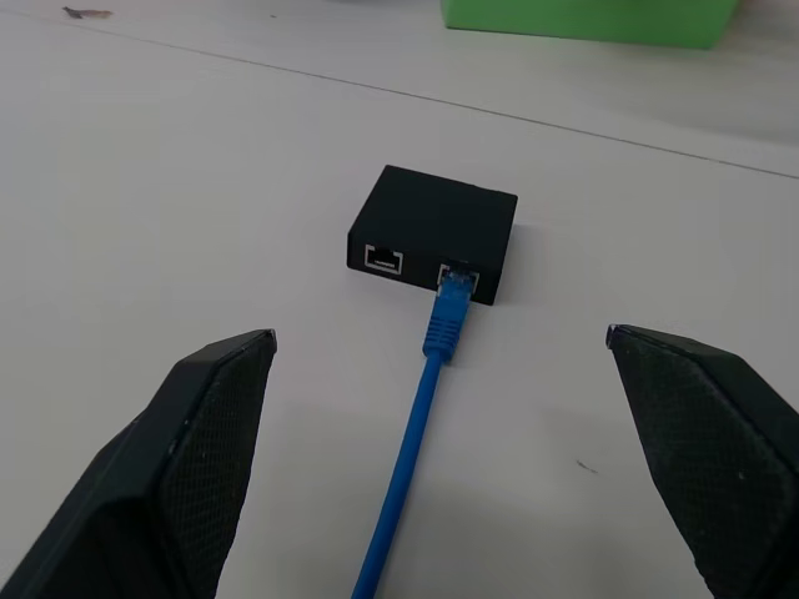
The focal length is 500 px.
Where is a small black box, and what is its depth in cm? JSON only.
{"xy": [422, 225], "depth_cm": 17.4}
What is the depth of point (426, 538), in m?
0.123
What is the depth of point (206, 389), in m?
0.070
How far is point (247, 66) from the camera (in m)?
0.286
